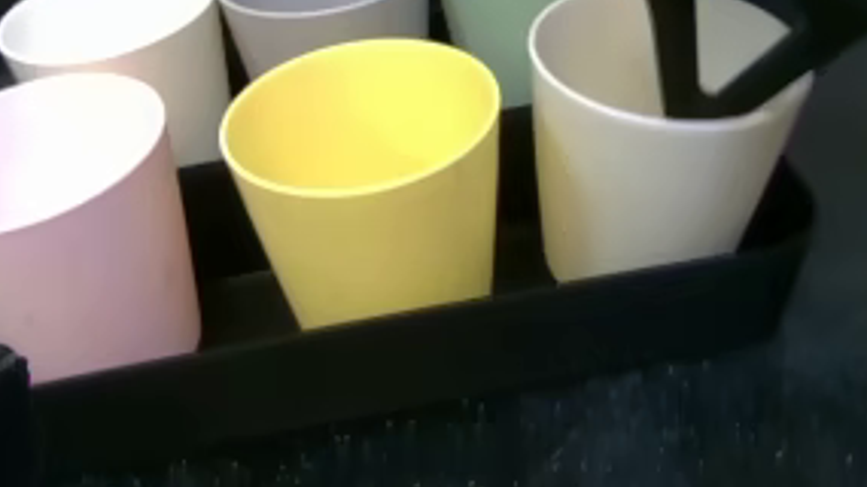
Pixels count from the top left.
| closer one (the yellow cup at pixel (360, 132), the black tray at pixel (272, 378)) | the black tray |
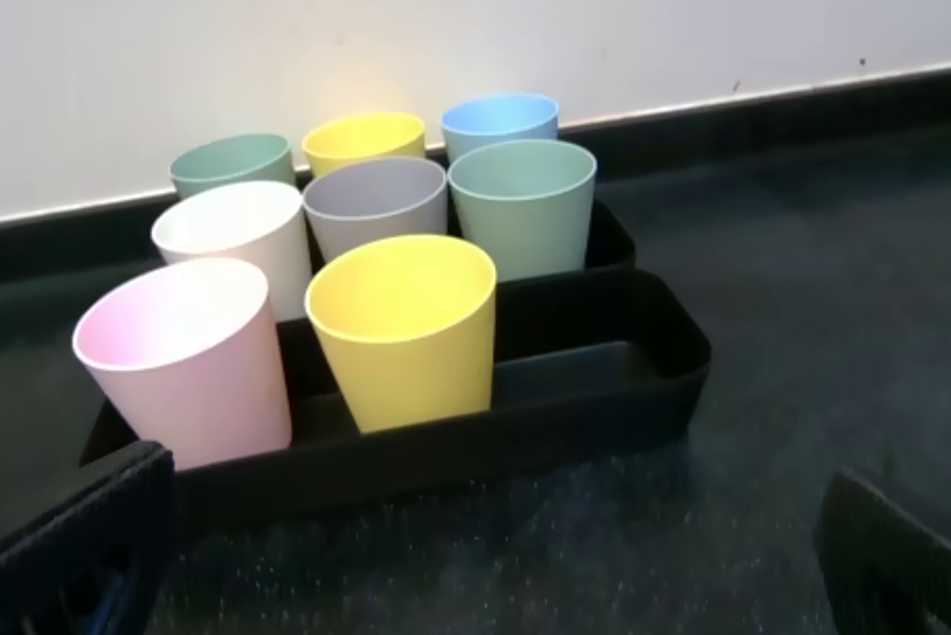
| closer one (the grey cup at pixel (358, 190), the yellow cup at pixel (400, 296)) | the yellow cup |
